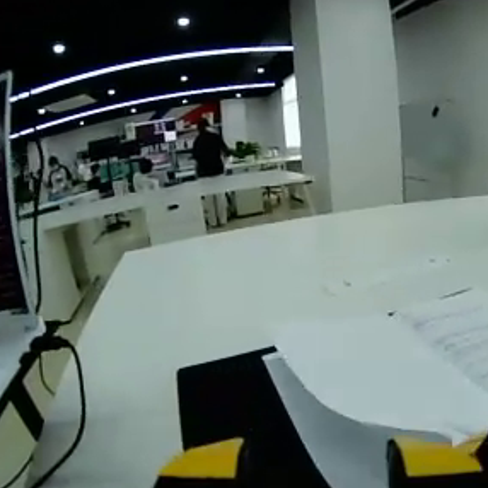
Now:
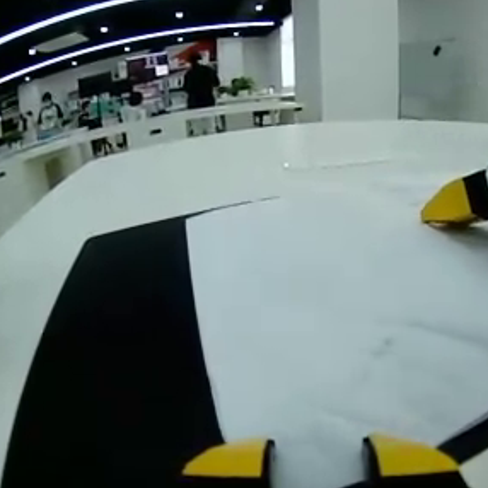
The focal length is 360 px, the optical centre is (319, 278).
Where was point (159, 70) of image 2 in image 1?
[168, 136]
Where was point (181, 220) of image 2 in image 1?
[258, 356]
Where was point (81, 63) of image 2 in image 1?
[88, 124]
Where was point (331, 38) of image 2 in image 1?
[335, 107]
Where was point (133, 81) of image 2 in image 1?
[141, 142]
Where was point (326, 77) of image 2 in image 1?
[332, 147]
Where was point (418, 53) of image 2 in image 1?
[418, 114]
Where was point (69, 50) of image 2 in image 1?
[77, 110]
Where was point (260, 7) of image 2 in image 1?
[261, 69]
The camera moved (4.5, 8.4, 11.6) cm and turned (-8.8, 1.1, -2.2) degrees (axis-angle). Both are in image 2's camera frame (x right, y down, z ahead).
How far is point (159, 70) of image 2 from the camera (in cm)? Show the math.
Same point in image 1: (168, 136)
Lens distortion: too large to triangulate
Depth ≈ 401.2 cm
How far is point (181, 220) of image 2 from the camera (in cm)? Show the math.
Same point in image 1: (258, 356)
Lens distortion: too large to triangulate
Depth ≈ 33.2 cm
